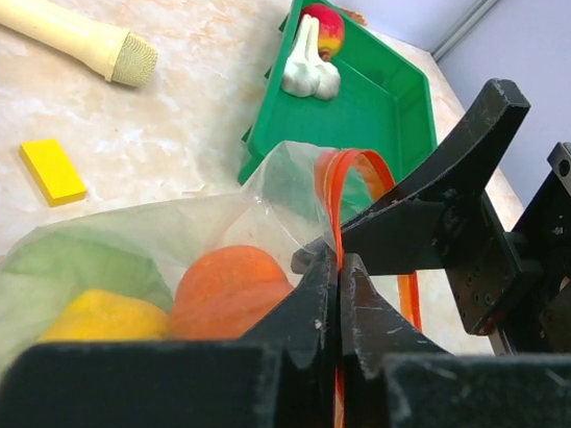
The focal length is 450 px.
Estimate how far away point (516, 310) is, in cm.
18.9
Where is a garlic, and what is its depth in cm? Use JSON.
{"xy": [301, 78], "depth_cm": 57.2}
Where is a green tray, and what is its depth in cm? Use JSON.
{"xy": [377, 118], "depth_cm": 68.3}
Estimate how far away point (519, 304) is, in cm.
18.7
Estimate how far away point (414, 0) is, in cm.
89.1
